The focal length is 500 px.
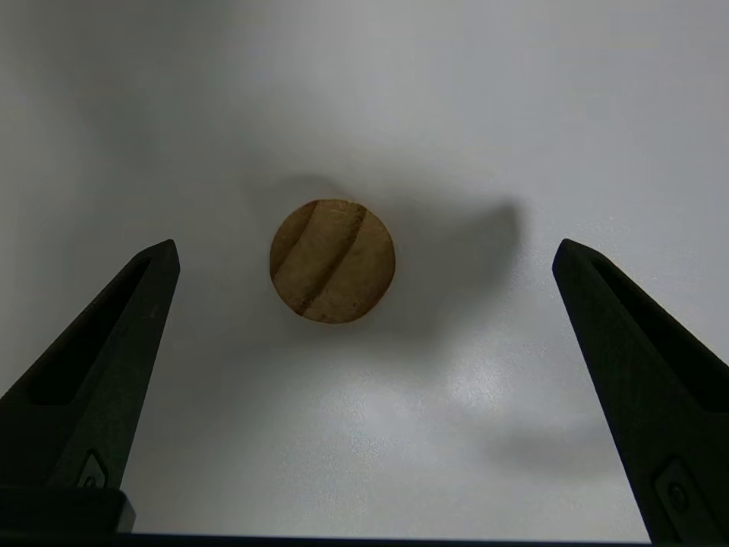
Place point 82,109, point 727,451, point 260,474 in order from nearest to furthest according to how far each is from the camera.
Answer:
point 727,451 < point 82,109 < point 260,474

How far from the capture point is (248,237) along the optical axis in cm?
15.1

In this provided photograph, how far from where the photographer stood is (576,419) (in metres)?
0.172

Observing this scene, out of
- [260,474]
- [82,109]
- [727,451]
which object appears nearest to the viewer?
[727,451]

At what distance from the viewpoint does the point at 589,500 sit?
0.580 feet

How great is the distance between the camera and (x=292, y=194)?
0.497ft

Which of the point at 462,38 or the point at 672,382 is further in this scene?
the point at 462,38

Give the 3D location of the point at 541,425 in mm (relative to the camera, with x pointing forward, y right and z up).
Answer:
(171, 59, -51)

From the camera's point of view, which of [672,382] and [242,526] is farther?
[242,526]

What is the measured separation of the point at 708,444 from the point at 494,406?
93 millimetres

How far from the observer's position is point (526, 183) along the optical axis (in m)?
0.160

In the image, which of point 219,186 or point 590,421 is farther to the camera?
point 590,421

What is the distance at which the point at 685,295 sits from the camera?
0.562 feet

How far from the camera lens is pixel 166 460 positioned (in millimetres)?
157

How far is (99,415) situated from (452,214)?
0.115 m

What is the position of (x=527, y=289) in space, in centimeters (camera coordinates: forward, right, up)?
(16.4, 5.2, -0.5)

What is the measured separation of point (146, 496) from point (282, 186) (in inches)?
4.40

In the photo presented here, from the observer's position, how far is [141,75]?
0.142 meters

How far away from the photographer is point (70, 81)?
14.0cm

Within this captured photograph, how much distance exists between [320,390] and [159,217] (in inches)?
2.94

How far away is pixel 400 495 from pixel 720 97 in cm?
16.3

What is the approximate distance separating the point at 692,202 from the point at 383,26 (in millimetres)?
113

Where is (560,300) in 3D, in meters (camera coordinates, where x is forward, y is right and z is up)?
(0.166, 0.063, -0.009)
